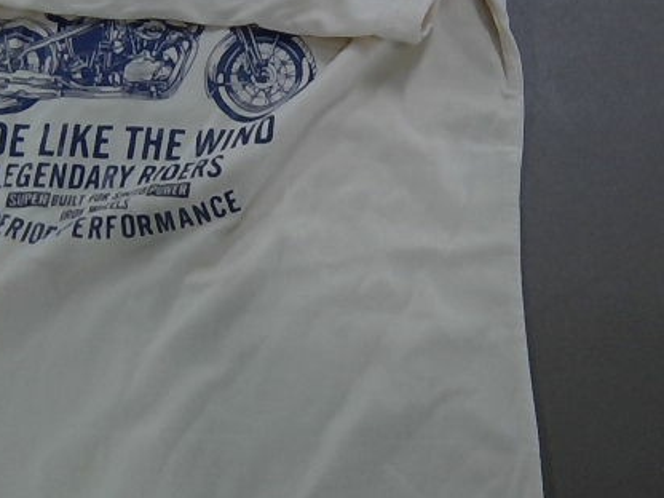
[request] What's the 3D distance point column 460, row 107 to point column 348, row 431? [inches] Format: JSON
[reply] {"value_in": 5.9}
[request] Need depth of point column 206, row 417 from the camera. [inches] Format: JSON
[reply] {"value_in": 11.8}
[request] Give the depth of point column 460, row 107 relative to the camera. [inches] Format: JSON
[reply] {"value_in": 13.1}
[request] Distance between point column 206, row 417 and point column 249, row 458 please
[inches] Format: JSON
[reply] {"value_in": 0.9}
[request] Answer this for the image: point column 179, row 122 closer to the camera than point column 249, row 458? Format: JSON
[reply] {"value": false}
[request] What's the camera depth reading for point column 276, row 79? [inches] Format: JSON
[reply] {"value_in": 13.6}
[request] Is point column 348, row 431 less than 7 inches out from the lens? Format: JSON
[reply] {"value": false}
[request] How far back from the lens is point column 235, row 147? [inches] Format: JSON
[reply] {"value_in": 12.9}
